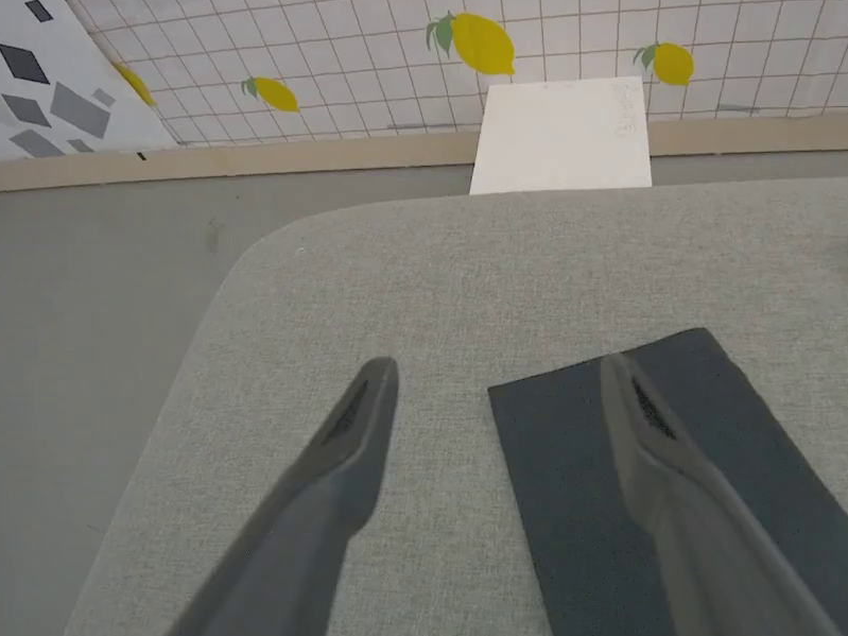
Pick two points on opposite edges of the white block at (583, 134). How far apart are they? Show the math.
Physical size ~ 21.6 cm
Edges: (480, 140), (645, 131)
Apparent size = sqrt((645 - 480)**2 + (140 - 131)**2) = 165 px
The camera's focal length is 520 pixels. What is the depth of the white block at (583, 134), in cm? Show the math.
Depth = focal length * physical size / apparent size = 520 * 21.6 / 165 = 68.1 cm
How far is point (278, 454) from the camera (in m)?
0.27
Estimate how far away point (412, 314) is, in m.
0.30
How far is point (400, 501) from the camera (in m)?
0.24
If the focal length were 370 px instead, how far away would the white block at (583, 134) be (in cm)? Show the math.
Depth = focal length * physical size / apparent size = 370 * 21.6 / 165 = 48.4 cm
